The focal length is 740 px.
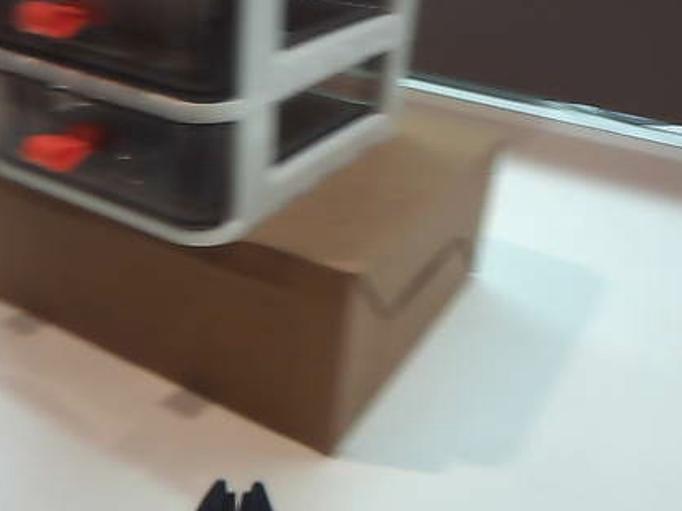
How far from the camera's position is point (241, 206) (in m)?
0.277

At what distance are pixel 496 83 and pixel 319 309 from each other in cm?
46.6

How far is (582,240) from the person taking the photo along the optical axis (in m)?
0.490

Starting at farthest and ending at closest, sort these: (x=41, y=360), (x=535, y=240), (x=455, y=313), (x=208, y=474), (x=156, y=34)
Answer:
(x=535, y=240)
(x=455, y=313)
(x=41, y=360)
(x=208, y=474)
(x=156, y=34)

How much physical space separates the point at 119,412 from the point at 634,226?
36.2cm

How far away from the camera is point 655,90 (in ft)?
2.043

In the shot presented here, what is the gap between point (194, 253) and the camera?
11.69 inches

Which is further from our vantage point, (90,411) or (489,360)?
(489,360)

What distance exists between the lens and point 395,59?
35.4cm

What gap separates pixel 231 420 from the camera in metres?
0.324

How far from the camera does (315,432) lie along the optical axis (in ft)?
1.014

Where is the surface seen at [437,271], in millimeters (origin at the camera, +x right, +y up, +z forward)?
(47, -8, 366)

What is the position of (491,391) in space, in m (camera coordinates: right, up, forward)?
(0.071, -0.064, 0.356)

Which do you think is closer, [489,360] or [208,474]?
[208,474]

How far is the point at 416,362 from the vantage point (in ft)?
1.210

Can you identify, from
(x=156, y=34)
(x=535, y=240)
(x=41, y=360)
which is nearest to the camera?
(x=156, y=34)

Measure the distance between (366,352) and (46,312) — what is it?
171 millimetres

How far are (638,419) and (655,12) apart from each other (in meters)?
0.383

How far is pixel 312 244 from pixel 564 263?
0.235m

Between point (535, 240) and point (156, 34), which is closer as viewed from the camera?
point (156, 34)

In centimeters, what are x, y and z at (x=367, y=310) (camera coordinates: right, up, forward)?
(1.0, -2.1, 28.9)

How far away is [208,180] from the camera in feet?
0.869

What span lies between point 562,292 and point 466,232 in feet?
0.269
